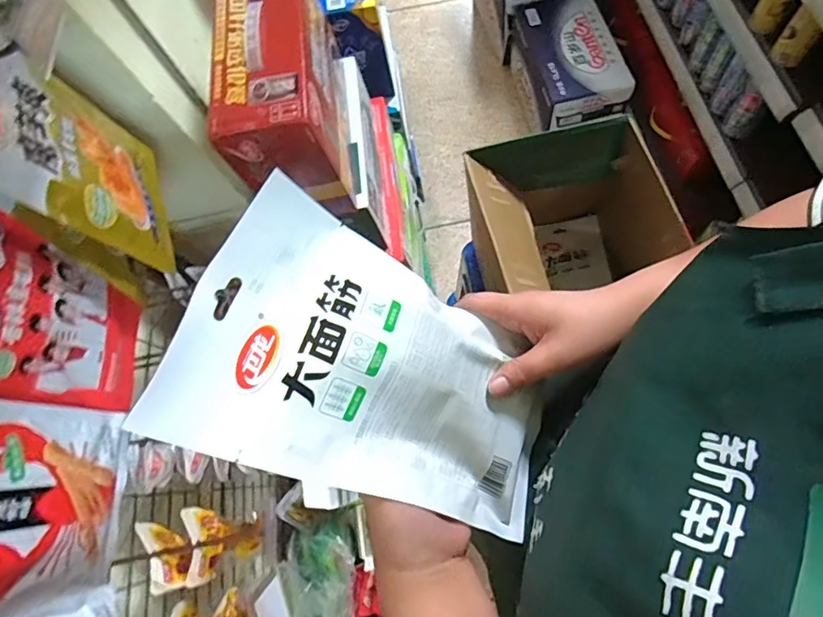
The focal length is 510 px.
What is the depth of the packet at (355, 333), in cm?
31.7
